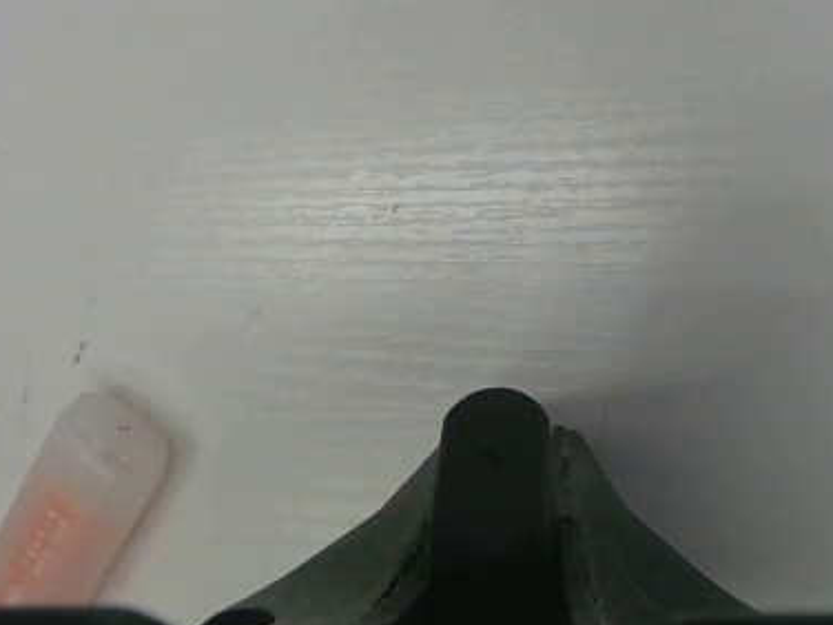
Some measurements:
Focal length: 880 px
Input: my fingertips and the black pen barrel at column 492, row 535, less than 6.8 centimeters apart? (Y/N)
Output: Y.
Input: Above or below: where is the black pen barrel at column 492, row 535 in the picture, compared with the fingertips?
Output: Below.
